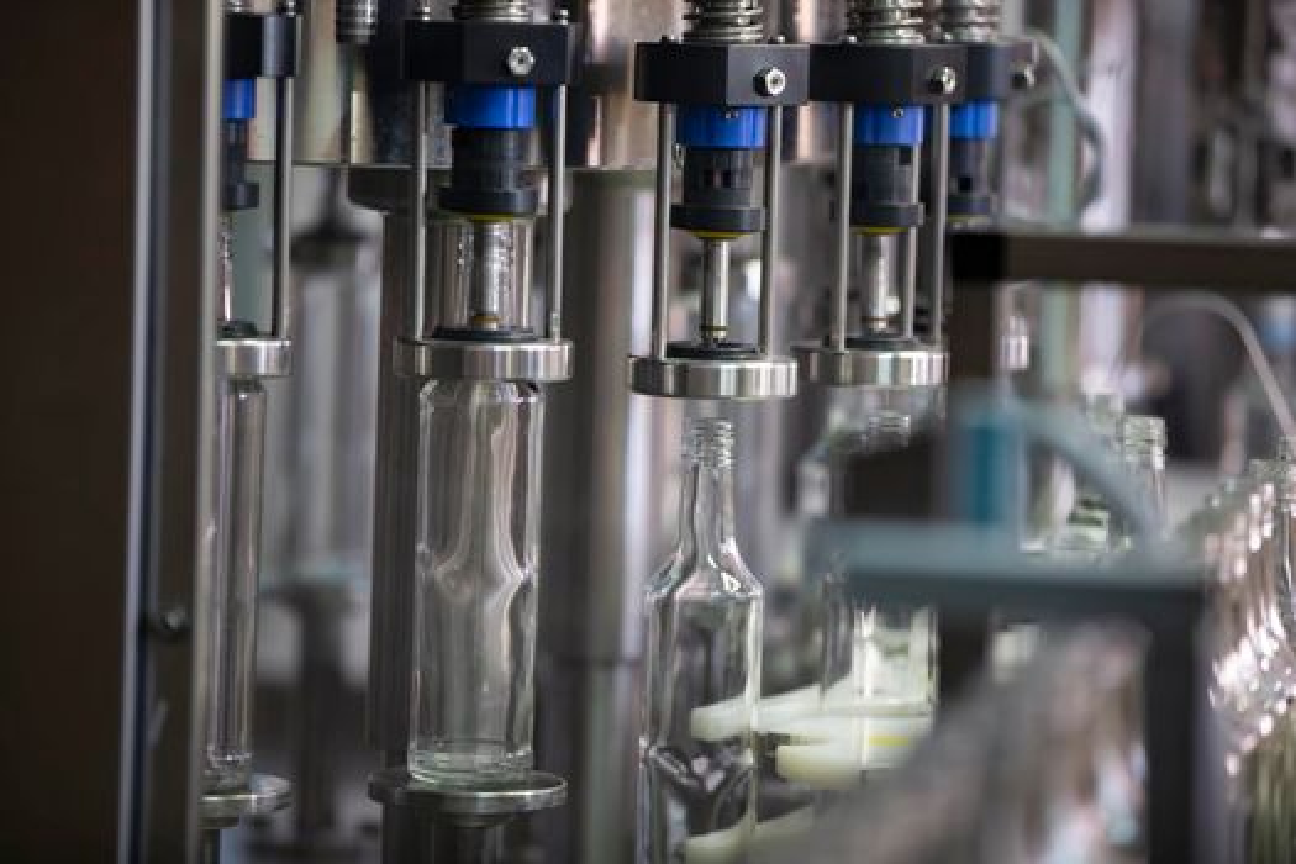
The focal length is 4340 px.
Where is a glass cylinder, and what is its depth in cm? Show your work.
Pixel: (233, 581)
Edge pixels: (228, 788), (243, 378)
Size in the image = √((243 − 228)² + (788 − 378)²) = 410 px
True size ≈ 26.6 cm
Depth = focal length × true size ÷ size in the image = 4340 × 26.6 ÷ 410 = 281.6 cm
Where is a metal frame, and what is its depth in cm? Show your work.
Pixel: (712, 371)
Edge pixels: (680, 45), (712, 398)
Size in the image = √((712 − 680)² + (398 − 45)²) = 354 px
True size ≈ 22.0 cm
Depth = focal length × true size ÷ size in the image = 4340 × 22.0 ÷ 354 = 269.7 cm
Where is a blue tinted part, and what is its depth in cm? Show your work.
Pixel: (722, 129)
Edge pixels: (680, 127), (764, 129)
Size in the image = √((764 − 680)² + (129 − 127)²) = 84 px
True size ≈ 5.2 cm
Depth = focal length × true size ÷ size in the image = 4340 × 5.2 ÷ 84 = 268.7 cm
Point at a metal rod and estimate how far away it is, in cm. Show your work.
Pixel: (282, 208)
Edge pixels: (280, 336), (290, 6)
Size in the image = √((290 − 280)² + (336 − 6)²) = 330 px
True size ≈ 20.7 cm
Depth = focal length × true size ÷ size in the image = 4340 × 20.7 ÷ 330 = 272.2 cm
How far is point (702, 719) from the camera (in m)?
2.789
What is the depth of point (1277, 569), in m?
2.806
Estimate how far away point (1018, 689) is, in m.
2.069
